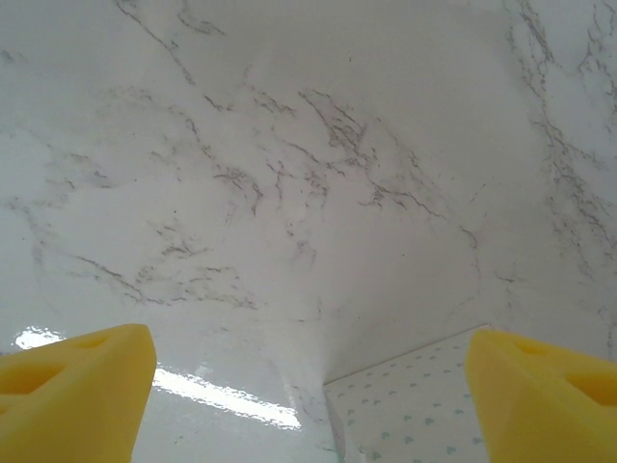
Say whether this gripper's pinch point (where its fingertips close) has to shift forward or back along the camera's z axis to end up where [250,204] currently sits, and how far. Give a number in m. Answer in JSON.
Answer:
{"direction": "forward", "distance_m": 0.083}

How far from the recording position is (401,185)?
0.198 m

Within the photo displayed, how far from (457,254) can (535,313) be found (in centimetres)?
7.8

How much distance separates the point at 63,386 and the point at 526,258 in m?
0.245

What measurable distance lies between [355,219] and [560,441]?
5.54 inches

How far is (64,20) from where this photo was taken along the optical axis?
14.6 centimetres

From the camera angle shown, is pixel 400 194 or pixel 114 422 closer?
pixel 114 422

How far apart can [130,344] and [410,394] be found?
0.146 meters

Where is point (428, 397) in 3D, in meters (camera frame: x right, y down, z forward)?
(0.058, 0.080, 0.179)

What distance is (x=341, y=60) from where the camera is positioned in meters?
0.178

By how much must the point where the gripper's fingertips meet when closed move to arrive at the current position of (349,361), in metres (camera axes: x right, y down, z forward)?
(0.023, 0.043, 0.114)

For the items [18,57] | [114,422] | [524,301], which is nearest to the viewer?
[114,422]

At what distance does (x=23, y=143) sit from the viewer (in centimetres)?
14.9

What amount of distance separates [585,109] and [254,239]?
21.1 centimetres

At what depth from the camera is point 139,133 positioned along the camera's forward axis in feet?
0.525

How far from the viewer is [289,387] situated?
202 millimetres

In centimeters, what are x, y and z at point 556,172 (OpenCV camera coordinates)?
(15.1, -3.5, 22.5)

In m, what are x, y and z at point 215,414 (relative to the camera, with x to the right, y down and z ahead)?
(-0.047, 0.095, 0.193)

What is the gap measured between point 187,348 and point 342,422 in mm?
84

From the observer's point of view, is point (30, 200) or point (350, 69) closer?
point (30, 200)

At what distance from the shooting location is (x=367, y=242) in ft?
0.653

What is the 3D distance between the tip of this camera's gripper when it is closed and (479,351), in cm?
4.0

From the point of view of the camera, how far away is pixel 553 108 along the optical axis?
0.217 meters

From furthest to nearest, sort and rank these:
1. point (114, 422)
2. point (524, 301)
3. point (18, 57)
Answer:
point (524, 301), point (18, 57), point (114, 422)

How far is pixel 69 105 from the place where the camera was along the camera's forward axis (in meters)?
0.151

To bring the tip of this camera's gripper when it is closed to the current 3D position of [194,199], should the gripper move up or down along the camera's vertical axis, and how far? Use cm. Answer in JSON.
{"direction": "up", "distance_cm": 4.4}

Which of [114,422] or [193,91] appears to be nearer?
[114,422]
